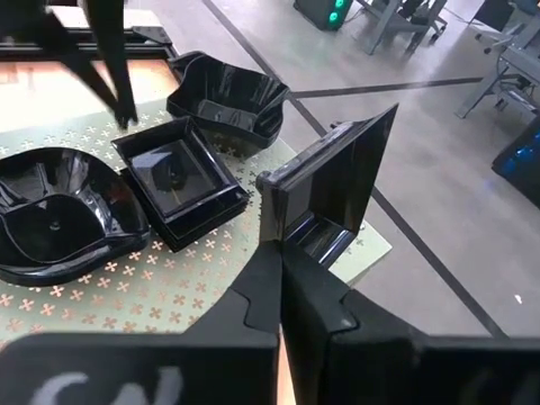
how far between the square plate located at [180, 179] and the spot at [386, 228]
~1733 mm.
Camera distance of the square plate located at [180, 179]?
~248 mm.
Give the 3D distance separating the large wavy plate located at [50, 214] and the spot at [379, 38].
~3396 mm.
Estimate depth: the large wavy plate located at [50, 214].
~211 mm.
Say which is nearer to the lens: the spot at [537, 36] or the small wavy plate located at [223, 96].
The small wavy plate located at [223, 96].
Range to the spot at [379, 38]?
~3128 mm.
Estimate depth: the spot at [429, 100].
~2969 mm.
What's the distance to the spot at [269, 115] from the camera position?
~316 mm.
